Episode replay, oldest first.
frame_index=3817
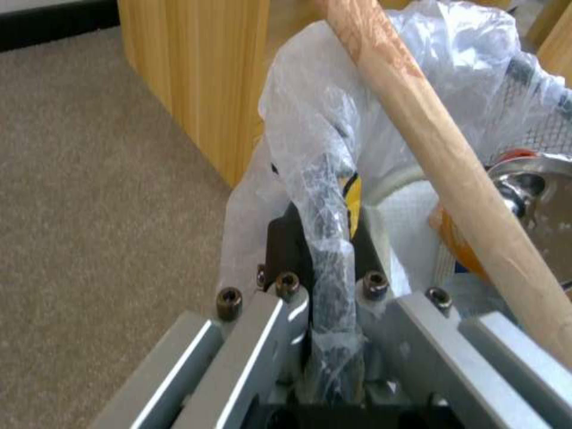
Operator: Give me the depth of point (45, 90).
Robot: Approximately 55.6 cm.
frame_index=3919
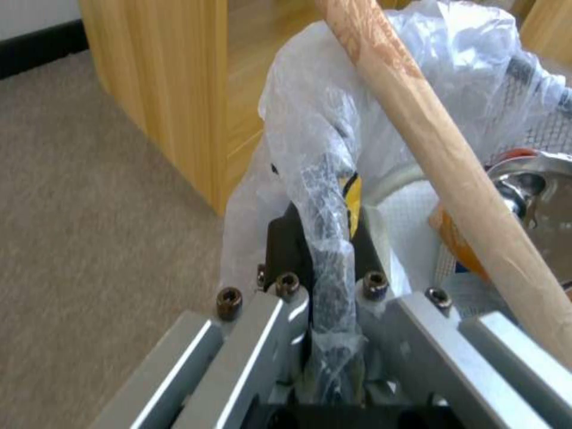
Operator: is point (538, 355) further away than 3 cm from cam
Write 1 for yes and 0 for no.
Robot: 1
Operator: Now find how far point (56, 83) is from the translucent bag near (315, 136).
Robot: Approximately 73.1 cm.
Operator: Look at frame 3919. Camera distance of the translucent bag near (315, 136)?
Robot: Approximately 12.1 cm.
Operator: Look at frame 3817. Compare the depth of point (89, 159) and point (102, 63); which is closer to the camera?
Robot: Point (89, 159).
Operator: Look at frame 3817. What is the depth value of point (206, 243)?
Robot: Approximately 45.8 cm.
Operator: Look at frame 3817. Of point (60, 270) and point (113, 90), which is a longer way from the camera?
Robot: Point (113, 90).
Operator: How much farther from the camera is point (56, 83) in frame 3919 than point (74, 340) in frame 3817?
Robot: 27.0 cm.
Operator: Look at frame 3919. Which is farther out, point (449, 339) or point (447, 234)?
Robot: Point (447, 234).
